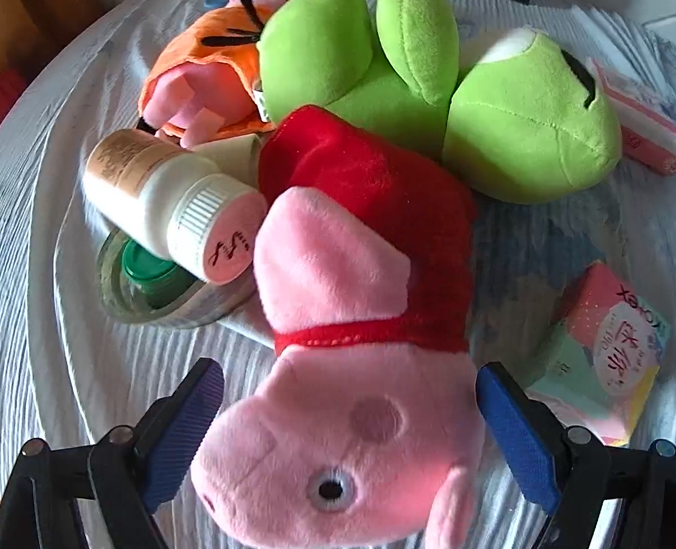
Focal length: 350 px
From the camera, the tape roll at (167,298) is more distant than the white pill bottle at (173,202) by 3.4 centimeters.
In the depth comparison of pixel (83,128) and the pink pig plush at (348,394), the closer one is the pink pig plush at (348,394).
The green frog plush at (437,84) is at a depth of 13.9 centimeters.
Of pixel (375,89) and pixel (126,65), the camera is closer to pixel (375,89).
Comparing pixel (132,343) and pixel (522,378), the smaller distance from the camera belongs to pixel (522,378).
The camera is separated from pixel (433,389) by 10.1 centimeters.
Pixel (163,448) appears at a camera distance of 7.0 centimeters.
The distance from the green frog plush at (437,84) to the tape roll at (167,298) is 16.5 centimeters.
